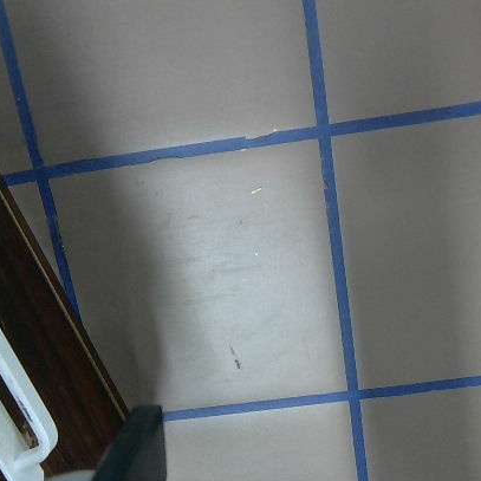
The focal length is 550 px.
Q: Work out how much the end effector should move sideways and vertically to point at the handle at <18, 460>.
A: 18.1 centimeters left / 10.6 centimeters down
Q: What distance is the handle at <18, 460> from the camera at?
A: 33.8 centimeters
